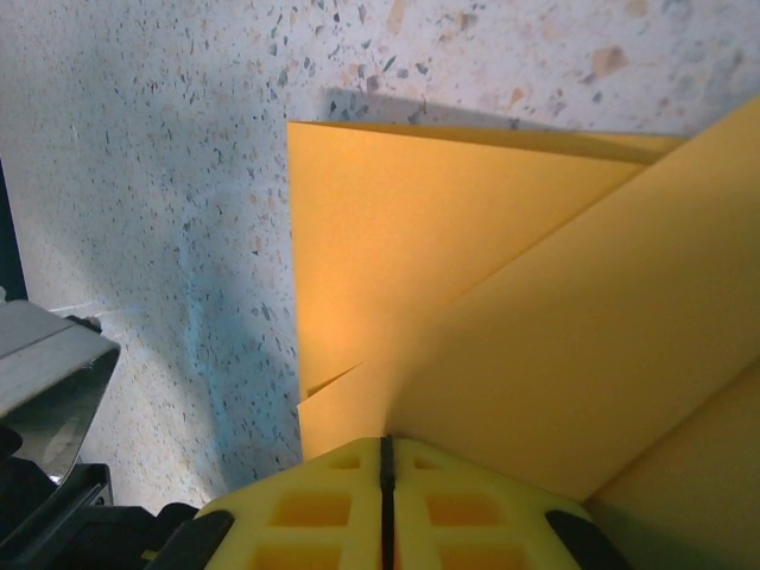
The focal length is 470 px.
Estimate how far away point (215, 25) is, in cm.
11.8
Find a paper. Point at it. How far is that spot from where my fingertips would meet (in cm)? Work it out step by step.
Where the fingertips would meet: pixel (388, 462), depth ~ 9.3 cm
Paper: pixel (582, 350), depth ~ 6.0 cm
Ahead = object depth - fingertip depth = 6.0 - 9.3 = -3.3 cm
Right of the fingertips ~ 2.4 cm
Down from the fingertips ~ -2.7 cm
Total distance = sqrt(ahead**2 + right**2 + down**2) = sqrt((-3.3)**2 + 2.4**2 + (-2.7)**2) = 4.9 cm
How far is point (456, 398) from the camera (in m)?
0.076
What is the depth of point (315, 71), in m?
0.093
